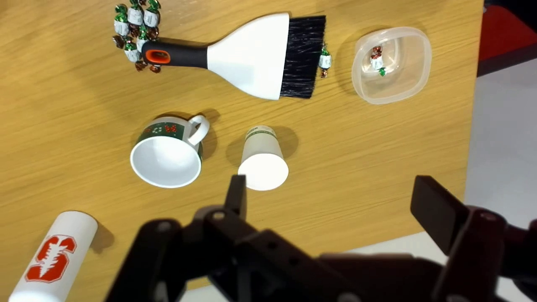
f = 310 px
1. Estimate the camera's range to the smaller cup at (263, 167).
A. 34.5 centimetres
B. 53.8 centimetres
B
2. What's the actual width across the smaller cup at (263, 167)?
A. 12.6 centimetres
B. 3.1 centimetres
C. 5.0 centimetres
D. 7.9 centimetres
D
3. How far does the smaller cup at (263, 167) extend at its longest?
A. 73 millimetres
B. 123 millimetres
B
